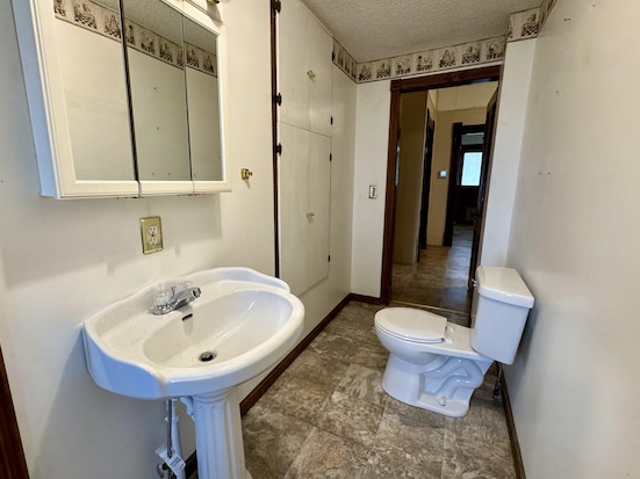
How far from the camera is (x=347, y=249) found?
9.96ft

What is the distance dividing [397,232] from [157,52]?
3.83 metres

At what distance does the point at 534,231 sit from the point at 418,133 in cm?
281

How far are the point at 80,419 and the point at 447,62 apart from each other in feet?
10.1

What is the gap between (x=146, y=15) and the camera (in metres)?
0.93

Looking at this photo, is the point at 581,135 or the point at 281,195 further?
the point at 281,195

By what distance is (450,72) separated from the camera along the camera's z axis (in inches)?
99.4

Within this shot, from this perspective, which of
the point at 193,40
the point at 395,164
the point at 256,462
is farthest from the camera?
the point at 395,164

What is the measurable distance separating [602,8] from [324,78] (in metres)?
1.50

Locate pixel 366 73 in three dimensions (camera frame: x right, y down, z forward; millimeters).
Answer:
(407, -1499, 2787)

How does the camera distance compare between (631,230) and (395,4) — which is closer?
(631,230)

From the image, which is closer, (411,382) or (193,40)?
(193,40)

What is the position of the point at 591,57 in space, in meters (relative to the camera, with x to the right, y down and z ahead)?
(0.91, -0.61, 1.09)

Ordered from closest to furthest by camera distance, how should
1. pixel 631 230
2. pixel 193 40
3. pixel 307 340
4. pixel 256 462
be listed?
pixel 631 230, pixel 193 40, pixel 256 462, pixel 307 340

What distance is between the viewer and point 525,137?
1.98 metres

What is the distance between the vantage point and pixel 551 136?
1.46m

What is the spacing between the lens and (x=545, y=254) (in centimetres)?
136

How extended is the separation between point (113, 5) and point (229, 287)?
99cm

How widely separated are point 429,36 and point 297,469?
2.81 m

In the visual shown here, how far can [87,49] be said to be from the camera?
0.78 m

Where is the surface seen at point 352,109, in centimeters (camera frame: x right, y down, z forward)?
(28, -118, 279)

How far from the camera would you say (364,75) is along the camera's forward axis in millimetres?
2799

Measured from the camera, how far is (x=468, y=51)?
2.44m
